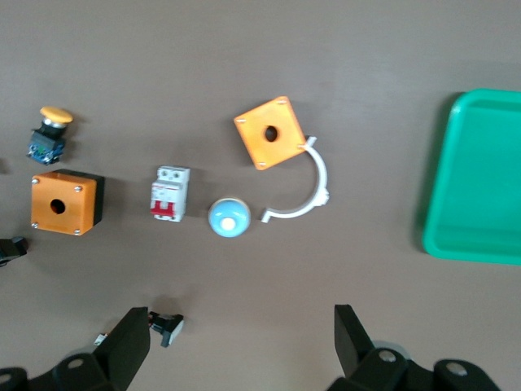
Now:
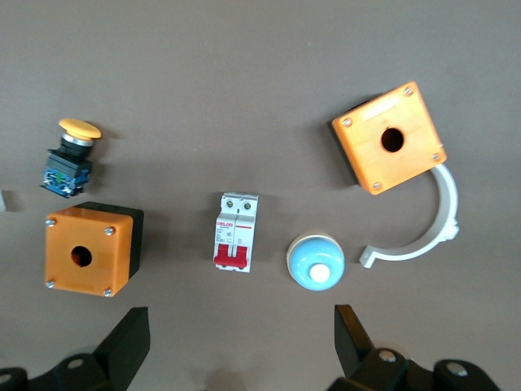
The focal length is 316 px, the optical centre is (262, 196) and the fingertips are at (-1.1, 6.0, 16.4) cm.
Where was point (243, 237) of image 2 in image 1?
[172, 196]
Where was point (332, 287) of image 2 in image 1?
[239, 236]
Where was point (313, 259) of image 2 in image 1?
[225, 215]
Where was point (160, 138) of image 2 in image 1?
[117, 124]
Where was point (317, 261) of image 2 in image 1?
[227, 216]
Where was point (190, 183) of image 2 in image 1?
[139, 158]
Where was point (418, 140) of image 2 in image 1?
[287, 134]
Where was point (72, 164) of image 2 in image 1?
[51, 140]
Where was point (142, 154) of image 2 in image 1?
[103, 135]
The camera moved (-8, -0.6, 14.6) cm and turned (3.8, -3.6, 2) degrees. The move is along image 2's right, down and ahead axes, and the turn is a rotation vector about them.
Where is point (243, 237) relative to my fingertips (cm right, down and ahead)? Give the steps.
Same point in image 1: (172, 196)
Lens distortion: small
Corrected for the turn = (172, 196) rotated by (-3.8, 3.6, -2) degrees = (193, 220)
Disparity in x = 193 − 243 = -50 px
Pixels from centre = 193 − 262 = -69 px
Depth = (focal length × move right − pixels from centre × move ahead) / disparity = (316 × (-8) − (-69) × 14.6) / (-50) = (-2528 − (-1007.4)) / (-50) = -1520.6 / (-50) = 30.4 cm
Right of the camera = (x − centre x) × depth / focal length = (243 − 262) × 30.4 / 316 = -1.8 cm
Down from the camera = (y − centre y) × depth / focal length = (237 − 196) × 30.4 / 316 = 3.9 cm
Offset = (right, down, depth) − fingertips = (-1.8, 3.9, 30.4) − (-1.1, 6.0, 16.4) = (-0.7, -2.1, 14.0) cm
Between the fingers? no
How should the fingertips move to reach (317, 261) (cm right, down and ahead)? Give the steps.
Same point in image 1: (227, 216)
Lens distortion: small
Corrected for the turn = (227, 216) rotated by (-3.8, 3.6, -2) degrees = (248, 238)
Disparity in x = 248 − 317 = -69 px
Pixels from centre = 248 − 262 = -14 px
Depth = (focal length × move right − pixels from centre × move ahead) / disparity = (316 × (-8) − (-14) × 14.6) / (-69) = (-2528 − (-204.4)) / (-69) = -2323.6 / (-69) = 33.7 cm
Right of the camera = (x − centre x) × depth / focal length = (317 − 262) × 33.7 / 316 = 5.9 cm
Down from the camera = (y − centre y) × depth / focal length = (261 − 196) × 33.7 / 316 = 6.9 cm
Offset = (right, down, depth) − fingertips = (5.9, 6.9, 33.7) − (-1.1, 6.0, 16.4) = (7.0, 0.9, 17.3) cm
Between the fingers? no
